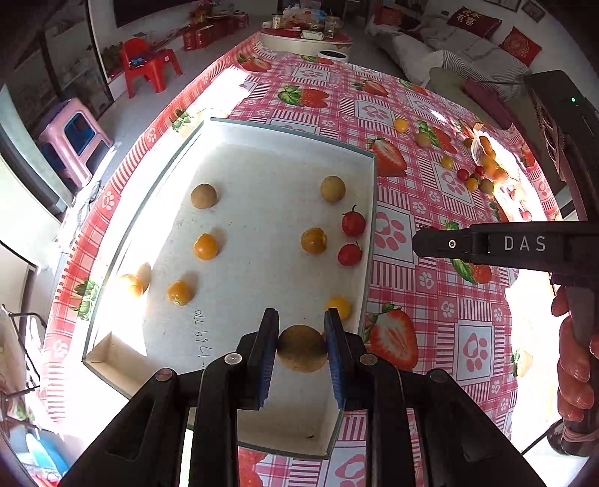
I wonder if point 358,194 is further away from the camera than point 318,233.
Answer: Yes.
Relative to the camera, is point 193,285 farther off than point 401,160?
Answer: No.
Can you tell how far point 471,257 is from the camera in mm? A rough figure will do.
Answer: 111 mm.
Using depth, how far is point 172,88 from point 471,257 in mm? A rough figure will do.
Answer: 2046 mm.
